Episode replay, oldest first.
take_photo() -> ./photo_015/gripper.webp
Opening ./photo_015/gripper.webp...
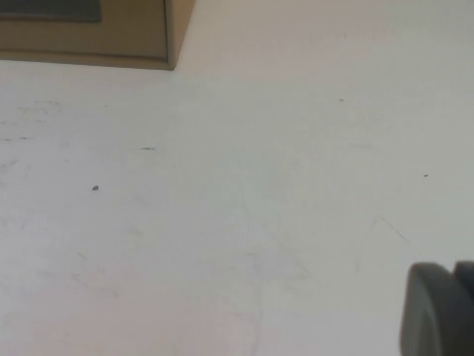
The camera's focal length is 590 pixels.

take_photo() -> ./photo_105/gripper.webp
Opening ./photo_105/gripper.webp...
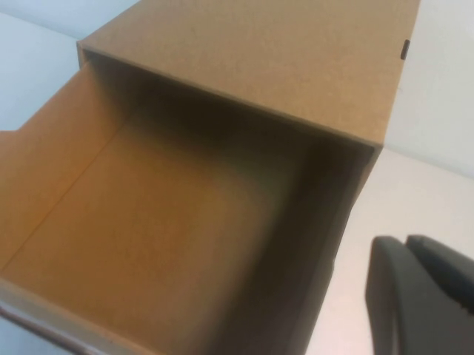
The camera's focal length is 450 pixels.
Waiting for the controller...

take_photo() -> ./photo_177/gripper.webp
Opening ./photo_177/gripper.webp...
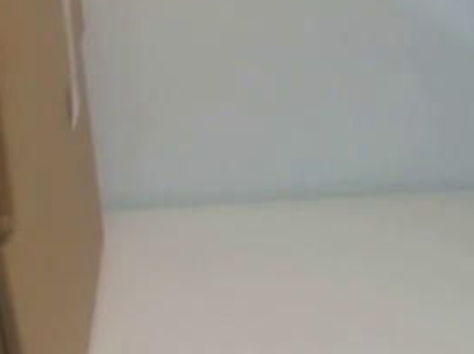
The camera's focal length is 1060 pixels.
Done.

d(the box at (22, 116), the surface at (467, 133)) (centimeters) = 44.9
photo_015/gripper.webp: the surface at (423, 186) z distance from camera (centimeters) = 35.2
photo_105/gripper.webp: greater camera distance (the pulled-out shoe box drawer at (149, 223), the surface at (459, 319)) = pulled-out shoe box drawer at (149, 223)
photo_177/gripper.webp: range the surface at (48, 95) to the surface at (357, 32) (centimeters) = 31.3
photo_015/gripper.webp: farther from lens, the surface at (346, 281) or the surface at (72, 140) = surface at (72, 140)
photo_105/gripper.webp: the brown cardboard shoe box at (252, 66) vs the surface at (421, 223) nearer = brown cardboard shoe box at (252, 66)
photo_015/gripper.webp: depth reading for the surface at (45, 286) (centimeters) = 28.7
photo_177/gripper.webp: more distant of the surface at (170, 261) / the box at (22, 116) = surface at (170, 261)
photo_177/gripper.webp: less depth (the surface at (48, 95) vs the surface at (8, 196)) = surface at (8, 196)
